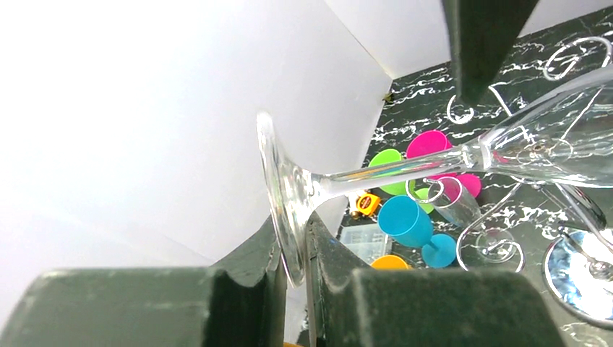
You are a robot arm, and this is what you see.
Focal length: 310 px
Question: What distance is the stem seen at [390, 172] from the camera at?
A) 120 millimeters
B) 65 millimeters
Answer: A

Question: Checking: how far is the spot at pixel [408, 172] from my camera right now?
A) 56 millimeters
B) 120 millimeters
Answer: B

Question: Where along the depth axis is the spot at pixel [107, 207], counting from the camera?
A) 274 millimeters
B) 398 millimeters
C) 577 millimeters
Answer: C

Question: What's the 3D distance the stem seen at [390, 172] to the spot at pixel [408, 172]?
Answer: 7 millimeters

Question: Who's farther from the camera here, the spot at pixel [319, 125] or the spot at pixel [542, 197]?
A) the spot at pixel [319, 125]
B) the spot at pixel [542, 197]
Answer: A

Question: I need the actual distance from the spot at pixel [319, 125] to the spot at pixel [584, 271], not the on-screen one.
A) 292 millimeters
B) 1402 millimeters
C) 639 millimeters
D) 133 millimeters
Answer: C

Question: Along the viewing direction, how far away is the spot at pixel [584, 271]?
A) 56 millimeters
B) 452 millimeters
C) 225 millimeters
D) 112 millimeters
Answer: B

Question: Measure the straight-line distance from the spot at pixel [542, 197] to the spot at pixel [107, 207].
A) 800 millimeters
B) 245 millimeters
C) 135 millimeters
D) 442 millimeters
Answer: A

